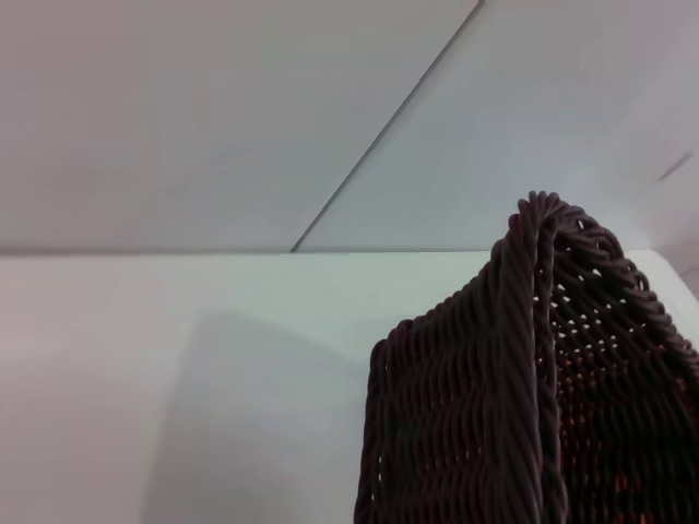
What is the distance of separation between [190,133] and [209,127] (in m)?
0.011

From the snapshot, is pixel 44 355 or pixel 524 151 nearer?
pixel 44 355

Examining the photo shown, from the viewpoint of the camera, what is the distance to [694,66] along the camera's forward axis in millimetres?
507

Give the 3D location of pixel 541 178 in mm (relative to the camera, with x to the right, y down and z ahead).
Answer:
(169, -74, 569)

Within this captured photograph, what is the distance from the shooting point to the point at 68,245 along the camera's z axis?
0.408m

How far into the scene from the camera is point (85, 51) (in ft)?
0.965

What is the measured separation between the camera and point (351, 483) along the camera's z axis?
417 mm

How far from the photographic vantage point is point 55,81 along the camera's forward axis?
11.87 inches

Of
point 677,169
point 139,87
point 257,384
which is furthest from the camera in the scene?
point 677,169

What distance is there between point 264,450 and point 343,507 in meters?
0.059

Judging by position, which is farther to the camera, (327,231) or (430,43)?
(327,231)

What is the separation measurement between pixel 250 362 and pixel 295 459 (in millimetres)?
69

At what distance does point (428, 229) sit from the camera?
1.889 feet

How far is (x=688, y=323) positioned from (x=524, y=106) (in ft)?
1.543

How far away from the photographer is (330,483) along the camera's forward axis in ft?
1.345

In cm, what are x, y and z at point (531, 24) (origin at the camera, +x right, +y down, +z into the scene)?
(11.0, -14.0, 39.0)

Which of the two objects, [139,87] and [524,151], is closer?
[139,87]

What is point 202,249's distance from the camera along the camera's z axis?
46.8cm

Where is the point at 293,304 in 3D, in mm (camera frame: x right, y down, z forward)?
(-36, 29, 488)

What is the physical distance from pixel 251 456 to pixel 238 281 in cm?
13.2

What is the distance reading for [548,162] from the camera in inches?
21.56

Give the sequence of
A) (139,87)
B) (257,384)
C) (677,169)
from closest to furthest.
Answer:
(139,87) → (257,384) → (677,169)

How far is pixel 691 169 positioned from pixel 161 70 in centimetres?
57.0
